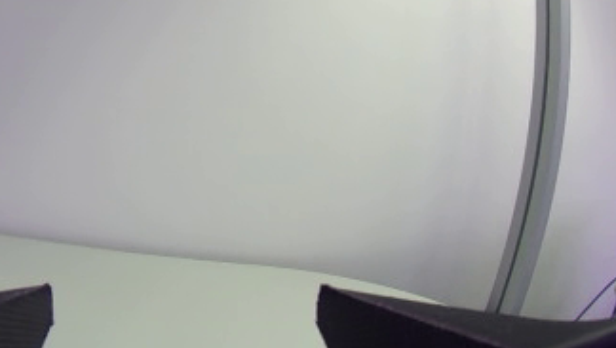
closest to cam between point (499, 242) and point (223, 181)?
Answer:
point (223, 181)
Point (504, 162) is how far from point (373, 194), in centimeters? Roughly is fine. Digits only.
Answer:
34
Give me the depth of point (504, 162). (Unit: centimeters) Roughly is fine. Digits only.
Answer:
92
